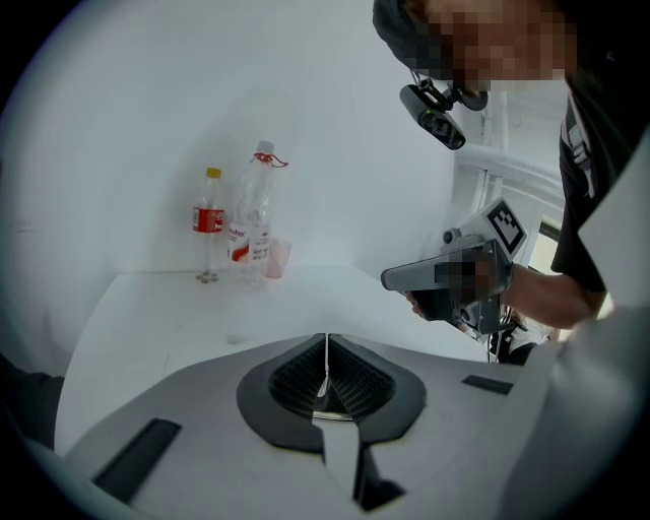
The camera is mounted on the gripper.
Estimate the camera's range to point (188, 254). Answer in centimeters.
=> Its depth is about 29.4 centimeters.
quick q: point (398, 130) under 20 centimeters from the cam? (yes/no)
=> No
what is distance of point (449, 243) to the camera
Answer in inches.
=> It's 7.3 inches away.
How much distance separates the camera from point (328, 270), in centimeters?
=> Estimated at 56.8 centimeters.
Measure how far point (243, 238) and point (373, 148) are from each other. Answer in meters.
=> They're about 0.545 meters apart.
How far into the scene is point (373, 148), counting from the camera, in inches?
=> Roughly 19.2 inches.
